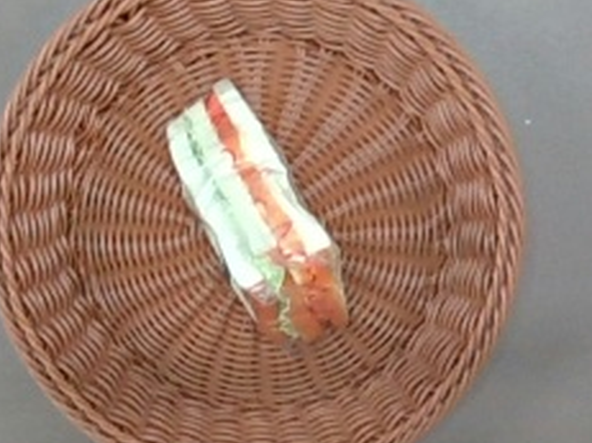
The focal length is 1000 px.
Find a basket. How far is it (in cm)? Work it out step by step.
Position in the image: (93, 221)
Edge pixels: (61, 28), (445, 412)
Apparent size = √((445 − 61)² + (412 − 28)²) = 543 px
Actual size ≈ 29.0 cm
Distance from the camera = focal length × actual size / apparent size = 1000 × 29.0 / 543 = 53.4 cm
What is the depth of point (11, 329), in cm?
54.5
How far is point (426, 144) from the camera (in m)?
0.571
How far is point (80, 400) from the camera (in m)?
0.557
